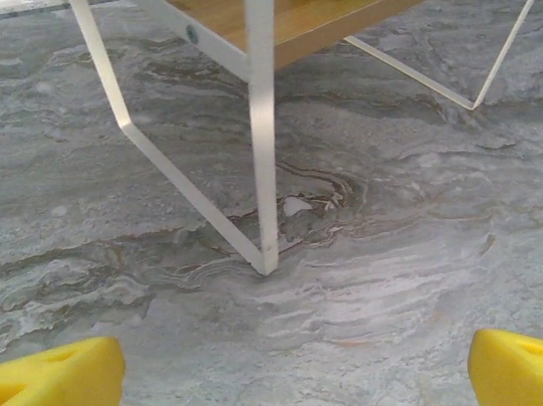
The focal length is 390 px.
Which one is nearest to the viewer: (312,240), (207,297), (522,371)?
(522,371)

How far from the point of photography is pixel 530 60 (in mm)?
454

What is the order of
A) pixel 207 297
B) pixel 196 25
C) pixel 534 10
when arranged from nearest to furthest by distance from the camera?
pixel 196 25 < pixel 207 297 < pixel 534 10

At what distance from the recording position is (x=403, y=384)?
22.4 cm

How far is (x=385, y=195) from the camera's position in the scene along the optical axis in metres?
0.317

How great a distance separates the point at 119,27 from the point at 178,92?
158 millimetres

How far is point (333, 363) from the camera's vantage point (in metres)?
0.232

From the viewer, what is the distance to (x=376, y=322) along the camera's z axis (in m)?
0.248

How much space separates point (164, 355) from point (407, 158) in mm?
252

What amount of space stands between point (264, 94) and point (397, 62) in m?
0.341

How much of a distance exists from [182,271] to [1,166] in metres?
0.190

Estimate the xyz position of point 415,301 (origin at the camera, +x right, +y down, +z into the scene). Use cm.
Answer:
(9.7, 6.6, 25.8)

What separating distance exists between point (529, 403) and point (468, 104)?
1.267 feet

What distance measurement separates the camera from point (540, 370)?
66 mm

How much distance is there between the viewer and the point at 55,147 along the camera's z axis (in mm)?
346

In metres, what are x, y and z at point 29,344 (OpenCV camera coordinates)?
(-0.146, 0.086, 0.238)

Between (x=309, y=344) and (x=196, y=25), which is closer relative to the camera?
(x=196, y=25)

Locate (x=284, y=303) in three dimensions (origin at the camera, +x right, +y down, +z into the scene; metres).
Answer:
(0.009, 0.066, 0.257)

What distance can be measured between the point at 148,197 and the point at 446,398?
0.248 meters

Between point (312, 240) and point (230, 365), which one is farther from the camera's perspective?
point (312, 240)

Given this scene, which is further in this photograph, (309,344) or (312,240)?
(312,240)

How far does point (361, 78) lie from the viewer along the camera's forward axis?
1.388 ft

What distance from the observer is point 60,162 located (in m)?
0.335
